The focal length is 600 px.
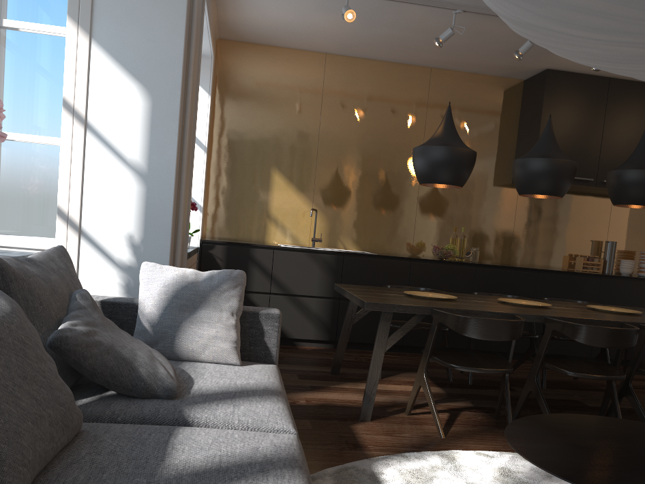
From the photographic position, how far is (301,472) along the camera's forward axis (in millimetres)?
1540

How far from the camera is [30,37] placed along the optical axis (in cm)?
1992

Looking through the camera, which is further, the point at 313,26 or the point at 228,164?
the point at 228,164

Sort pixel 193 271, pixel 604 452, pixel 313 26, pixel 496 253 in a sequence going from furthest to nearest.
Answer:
pixel 496 253 > pixel 313 26 > pixel 193 271 > pixel 604 452

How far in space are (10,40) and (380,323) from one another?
816 inches

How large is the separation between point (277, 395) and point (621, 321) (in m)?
2.36

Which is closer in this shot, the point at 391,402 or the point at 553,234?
the point at 391,402

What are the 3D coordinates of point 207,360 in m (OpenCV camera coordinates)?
(-0.49, 0.51, 2.54)

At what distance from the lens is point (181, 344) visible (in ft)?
8.27

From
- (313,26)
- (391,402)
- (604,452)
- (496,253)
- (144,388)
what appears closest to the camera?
(604,452)

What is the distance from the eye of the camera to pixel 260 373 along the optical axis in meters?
2.52

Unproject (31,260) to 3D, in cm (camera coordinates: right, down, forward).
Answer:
(-104, 7, 216)

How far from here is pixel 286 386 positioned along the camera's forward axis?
3947mm

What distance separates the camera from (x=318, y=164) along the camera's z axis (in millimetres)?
6069

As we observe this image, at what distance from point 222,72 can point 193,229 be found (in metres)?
1.59

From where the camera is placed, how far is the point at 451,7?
455cm

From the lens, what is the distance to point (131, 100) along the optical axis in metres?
3.07

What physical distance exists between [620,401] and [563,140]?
3043mm

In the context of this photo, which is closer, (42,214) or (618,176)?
(618,176)

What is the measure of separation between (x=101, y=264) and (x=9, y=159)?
19555 mm

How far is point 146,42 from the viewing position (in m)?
3.07

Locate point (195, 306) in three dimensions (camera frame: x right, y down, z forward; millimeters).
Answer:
(-552, 280, 2603)

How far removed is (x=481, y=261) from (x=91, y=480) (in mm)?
5501
